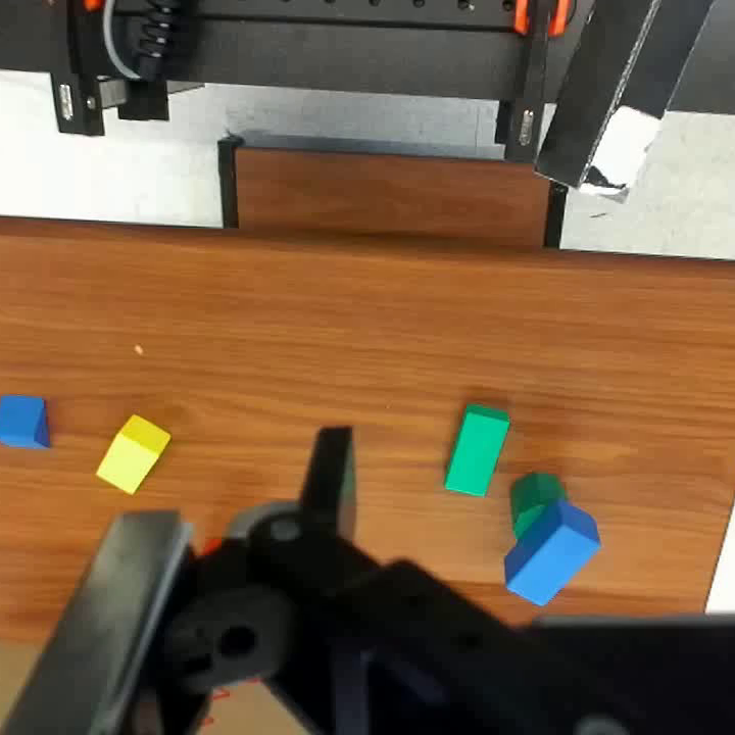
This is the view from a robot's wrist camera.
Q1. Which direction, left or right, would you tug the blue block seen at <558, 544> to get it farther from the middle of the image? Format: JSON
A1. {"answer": "right"}

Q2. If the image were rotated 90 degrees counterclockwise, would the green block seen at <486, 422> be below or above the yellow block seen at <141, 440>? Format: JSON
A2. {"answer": "above"}

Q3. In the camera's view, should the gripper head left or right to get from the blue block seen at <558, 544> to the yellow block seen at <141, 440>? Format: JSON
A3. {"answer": "left"}

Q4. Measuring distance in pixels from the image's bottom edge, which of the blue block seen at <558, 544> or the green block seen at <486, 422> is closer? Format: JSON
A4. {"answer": "the blue block"}

